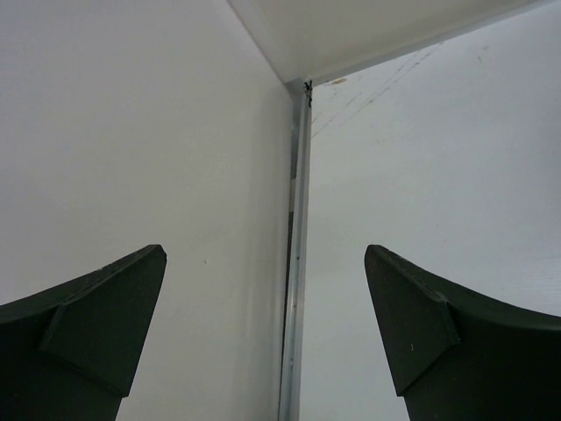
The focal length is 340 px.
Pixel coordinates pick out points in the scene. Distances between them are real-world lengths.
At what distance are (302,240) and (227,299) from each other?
0.191 m

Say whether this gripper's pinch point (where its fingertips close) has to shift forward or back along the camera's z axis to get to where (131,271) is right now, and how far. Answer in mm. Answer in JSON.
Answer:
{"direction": "back", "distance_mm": 36}

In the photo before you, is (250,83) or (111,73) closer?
(111,73)

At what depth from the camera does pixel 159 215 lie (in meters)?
0.383

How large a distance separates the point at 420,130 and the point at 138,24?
428 mm

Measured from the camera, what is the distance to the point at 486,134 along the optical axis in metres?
0.491

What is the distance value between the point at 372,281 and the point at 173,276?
0.299 m

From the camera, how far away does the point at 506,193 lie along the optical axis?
44.8 cm

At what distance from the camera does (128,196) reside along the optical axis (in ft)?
1.141

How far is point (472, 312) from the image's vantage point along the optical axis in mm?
75

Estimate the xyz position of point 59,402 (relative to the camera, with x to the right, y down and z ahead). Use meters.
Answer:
(-0.051, 0.042, 0.077)

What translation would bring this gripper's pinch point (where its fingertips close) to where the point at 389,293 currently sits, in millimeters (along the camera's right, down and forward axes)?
(43, 11, -29)

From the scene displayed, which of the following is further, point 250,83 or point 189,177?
point 250,83

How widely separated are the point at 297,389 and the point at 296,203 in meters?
0.327

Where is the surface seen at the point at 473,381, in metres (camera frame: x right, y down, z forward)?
(0.040, 0.035, 0.071)

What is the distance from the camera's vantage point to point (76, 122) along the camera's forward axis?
307 mm

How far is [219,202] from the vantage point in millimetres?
489

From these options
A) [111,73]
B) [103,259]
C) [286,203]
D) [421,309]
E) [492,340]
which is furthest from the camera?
[286,203]

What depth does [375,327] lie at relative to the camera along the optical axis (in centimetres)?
46.6

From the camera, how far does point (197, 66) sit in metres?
0.485

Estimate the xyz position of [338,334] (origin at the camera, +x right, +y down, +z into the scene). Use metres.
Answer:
(0.080, 0.170, 0.488)

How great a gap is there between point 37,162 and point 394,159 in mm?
473

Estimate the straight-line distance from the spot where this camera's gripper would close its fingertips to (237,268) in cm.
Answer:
37.0

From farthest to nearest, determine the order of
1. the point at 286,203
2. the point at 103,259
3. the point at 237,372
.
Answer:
the point at 286,203 → the point at 237,372 → the point at 103,259

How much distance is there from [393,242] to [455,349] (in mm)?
441

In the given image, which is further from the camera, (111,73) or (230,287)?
(230,287)

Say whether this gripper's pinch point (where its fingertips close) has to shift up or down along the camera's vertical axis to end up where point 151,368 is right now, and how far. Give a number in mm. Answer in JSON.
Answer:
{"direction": "down", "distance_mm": 139}
